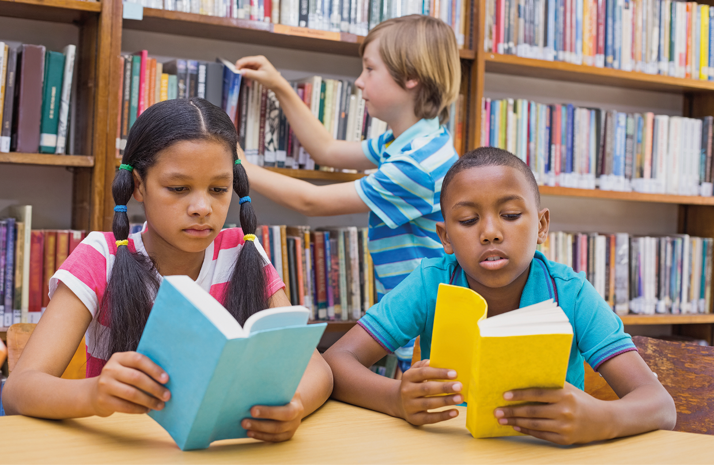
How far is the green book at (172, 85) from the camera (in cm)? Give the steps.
Opposite edges: (173, 74), (172, 99)
Actual size ≈ 7.5 cm
Size in the image = √((173 - 172)² + (99 - 74)²) = 25 px
Focal length ≈ 600 px
Depth = focal length · actual size / size in the image = 600 · 7.5 / 25 = 180.0 cm
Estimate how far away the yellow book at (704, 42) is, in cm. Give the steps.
Opposite edges: (705, 4), (703, 79)
Actual size ≈ 31.1 cm
Size in the image = √((705 - 703)² + (79 - 4)²) = 75 px
Depth = focal length · actual size / size in the image = 600 · 31.1 / 75 = 248.8 cm
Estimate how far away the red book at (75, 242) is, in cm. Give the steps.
Opposite edges: (70, 230), (68, 255)
Actual size ≈ 7.4 cm
Size in the image = √((70 - 68)² + (255 - 230)²) = 25 px
Depth = focal length · actual size / size in the image = 600 · 7.4 / 25 = 177.6 cm
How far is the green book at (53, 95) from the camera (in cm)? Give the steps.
Opposite edges: (55, 51), (48, 153)
Actual size ≈ 29.1 cm
Size in the image = √((55 - 48)² + (153 - 51)²) = 102 px
Depth = focal length · actual size / size in the image = 600 · 29.1 / 102 = 171.2 cm
